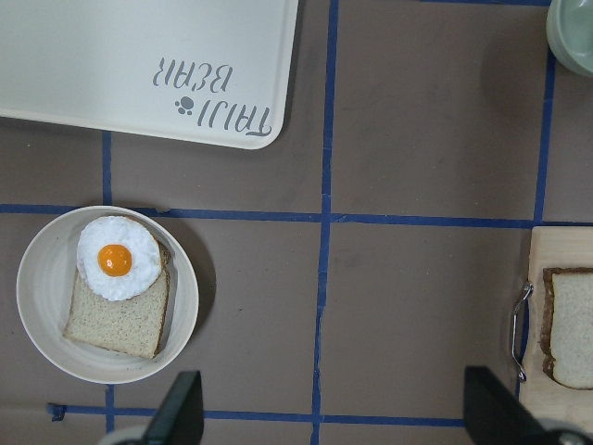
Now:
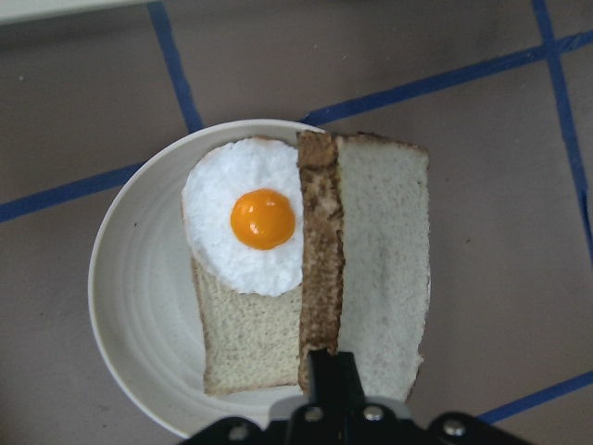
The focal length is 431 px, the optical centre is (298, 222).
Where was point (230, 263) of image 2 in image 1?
[92, 276]
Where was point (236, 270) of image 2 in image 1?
[94, 280]
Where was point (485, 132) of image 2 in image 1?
[269, 252]
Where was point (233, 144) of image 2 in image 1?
[114, 217]
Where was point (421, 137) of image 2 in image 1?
[230, 243]
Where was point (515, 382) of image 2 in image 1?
[246, 401]
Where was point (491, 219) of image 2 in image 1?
[258, 302]
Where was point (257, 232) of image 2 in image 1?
[109, 265]
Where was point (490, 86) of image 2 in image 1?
[280, 227]
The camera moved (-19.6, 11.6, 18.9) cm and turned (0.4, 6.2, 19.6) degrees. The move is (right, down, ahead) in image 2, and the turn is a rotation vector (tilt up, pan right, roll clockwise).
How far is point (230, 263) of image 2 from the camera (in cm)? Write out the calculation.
In image 1: (92, 276)
Lens distortion: small
With the camera's turn undone = (92, 276) rotated by (-0.4, -6.2, -19.6) degrees = (65, 360)
Shift in x = 65 - 230 = -165 px
Pixels from centre = 65 - 298 = -233 px
Depth = (focal length · move right - pixels from centre · move ahead) / shift = (431 · (-19.6) - (-233) · 18.9) / (-165) = (-8447.6 - (-4403.7)) / (-165) = -4043.9 / (-165) = 24.5 cm
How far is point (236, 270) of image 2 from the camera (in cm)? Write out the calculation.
In image 1: (94, 280)
Lens distortion: small
With the camera's turn undone = (94, 280) rotated by (-0.4, -6.2, -19.6) degrees = (69, 363)
Shift in x = 69 - 236 = -167 px
Pixels from centre = 69 - 298 = -229 px
Depth = (focal length · move right - pixels from centre · move ahead) / shift = (431 · (-19.6) - (-229) · 18.9) / (-167) = (-8447.6 - (-4328.1)) / (-167) = -4119.5 / (-167) = 24.7 cm
